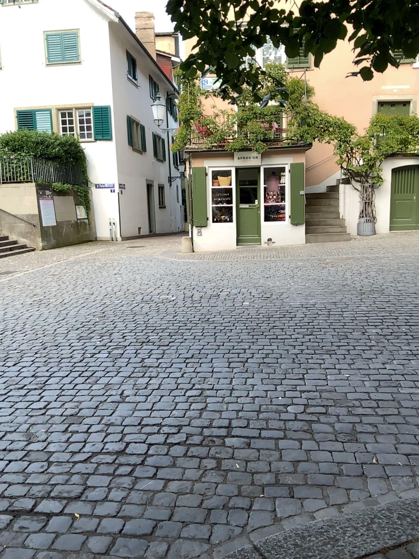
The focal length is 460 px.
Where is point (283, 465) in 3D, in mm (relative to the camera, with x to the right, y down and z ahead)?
(438, 1117, 2768)

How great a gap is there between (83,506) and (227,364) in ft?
7.12

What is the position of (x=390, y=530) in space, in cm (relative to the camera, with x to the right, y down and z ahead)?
(80, 112, 205)

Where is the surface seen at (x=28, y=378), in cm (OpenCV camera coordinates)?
(-168, 92, 429)

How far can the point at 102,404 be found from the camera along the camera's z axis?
3.69m

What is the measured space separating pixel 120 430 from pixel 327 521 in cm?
162

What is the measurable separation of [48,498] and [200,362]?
2.16 metres

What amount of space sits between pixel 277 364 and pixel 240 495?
1969 millimetres

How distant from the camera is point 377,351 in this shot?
4.53m

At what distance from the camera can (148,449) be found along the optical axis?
2986 mm

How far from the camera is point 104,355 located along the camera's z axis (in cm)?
479

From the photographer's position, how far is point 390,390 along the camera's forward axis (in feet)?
12.1

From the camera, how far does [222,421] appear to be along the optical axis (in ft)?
10.9

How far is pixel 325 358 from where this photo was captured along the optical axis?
4.46m

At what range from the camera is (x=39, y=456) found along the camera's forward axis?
2.97 m

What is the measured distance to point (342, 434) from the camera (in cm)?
309
